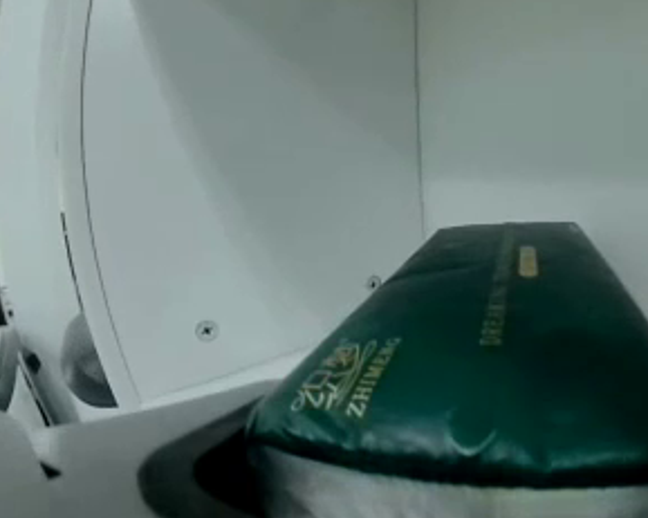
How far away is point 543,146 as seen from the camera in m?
0.158

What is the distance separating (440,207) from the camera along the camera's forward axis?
10.16 inches

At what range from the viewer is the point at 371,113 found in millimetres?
249

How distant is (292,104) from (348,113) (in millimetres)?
42

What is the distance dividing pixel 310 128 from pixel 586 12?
18.9 cm

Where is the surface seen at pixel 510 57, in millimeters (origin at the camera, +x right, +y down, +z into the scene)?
(104, -126, 165)

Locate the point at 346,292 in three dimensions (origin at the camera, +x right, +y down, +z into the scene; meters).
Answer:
(0.016, 0.026, 0.268)

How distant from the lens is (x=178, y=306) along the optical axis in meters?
0.228

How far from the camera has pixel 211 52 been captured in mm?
205

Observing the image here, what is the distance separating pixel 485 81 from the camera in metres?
0.188

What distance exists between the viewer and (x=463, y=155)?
222 mm

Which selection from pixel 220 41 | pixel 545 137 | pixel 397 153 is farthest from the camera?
pixel 397 153

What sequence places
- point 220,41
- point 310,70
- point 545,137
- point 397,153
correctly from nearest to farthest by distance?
point 545,137 < point 220,41 < point 310,70 < point 397,153

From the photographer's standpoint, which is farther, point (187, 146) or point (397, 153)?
point (397, 153)

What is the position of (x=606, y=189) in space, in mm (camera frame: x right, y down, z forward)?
(138, -35, 127)

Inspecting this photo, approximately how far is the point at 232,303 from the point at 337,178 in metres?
0.111

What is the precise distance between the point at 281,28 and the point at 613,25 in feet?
0.679

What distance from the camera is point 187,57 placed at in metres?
0.201

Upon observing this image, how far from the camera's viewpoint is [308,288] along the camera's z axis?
0.841 feet

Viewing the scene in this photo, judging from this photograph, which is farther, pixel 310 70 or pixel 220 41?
pixel 310 70

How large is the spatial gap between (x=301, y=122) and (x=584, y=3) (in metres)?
0.192

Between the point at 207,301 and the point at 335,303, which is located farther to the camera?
the point at 335,303

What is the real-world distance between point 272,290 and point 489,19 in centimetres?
23.4
